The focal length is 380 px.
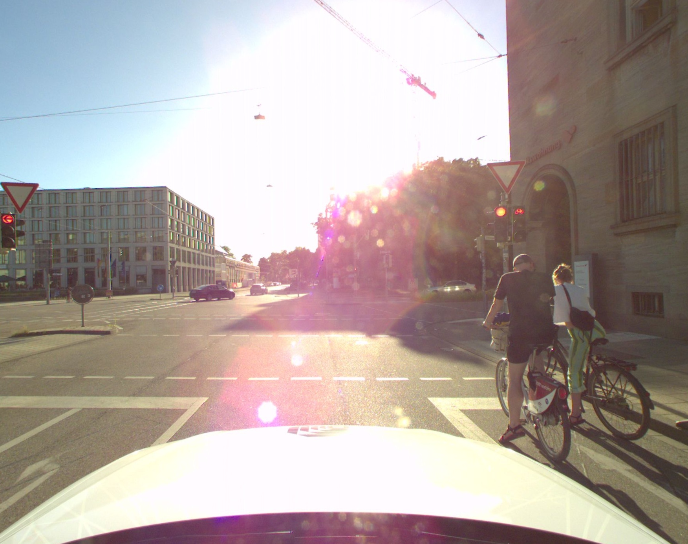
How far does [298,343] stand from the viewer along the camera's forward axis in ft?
31.7

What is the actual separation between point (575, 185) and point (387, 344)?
721cm

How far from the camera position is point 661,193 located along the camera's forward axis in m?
8.78

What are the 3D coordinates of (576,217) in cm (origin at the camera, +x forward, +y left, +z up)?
(1157, -658, 151)

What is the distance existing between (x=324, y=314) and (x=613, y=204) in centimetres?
1182

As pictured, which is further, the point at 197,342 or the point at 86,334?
the point at 86,334

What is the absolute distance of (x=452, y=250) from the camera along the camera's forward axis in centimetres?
4368

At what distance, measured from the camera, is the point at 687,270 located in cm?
826

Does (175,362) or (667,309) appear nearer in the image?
(175,362)

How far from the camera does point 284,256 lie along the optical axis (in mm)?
75638

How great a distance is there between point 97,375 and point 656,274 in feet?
37.8

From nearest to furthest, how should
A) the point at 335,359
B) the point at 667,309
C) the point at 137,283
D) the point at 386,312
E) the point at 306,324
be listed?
the point at 335,359, the point at 667,309, the point at 306,324, the point at 386,312, the point at 137,283

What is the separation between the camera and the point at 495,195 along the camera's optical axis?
43.6 meters

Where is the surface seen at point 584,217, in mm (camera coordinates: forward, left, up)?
(11174, -6566, 1481)

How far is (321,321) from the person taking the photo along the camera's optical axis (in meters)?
15.2

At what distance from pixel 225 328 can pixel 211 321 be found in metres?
2.48

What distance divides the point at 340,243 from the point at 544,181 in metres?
33.7

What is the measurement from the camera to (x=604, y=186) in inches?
411

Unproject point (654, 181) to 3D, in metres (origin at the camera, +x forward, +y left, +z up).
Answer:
(9.23, -6.89, 1.99)

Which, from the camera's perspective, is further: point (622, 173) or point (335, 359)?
point (622, 173)

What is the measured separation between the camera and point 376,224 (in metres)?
47.3

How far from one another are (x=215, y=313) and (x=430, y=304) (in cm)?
1250

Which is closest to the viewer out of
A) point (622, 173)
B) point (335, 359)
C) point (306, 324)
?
point (335, 359)
